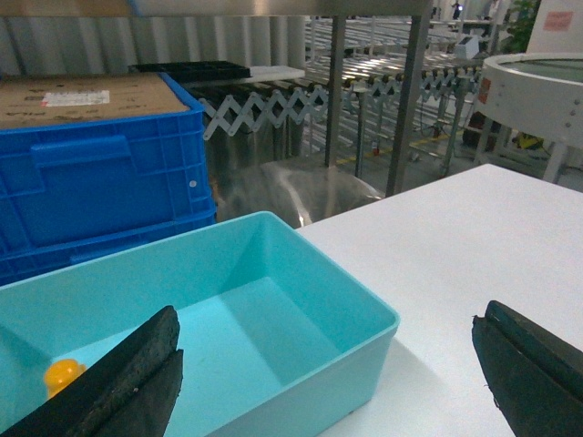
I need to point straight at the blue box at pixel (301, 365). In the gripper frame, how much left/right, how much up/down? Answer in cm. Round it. Move 1 centimeter to the left and 25 centimeters down.
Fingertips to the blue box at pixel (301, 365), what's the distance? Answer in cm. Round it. I estimate 30 centimeters.
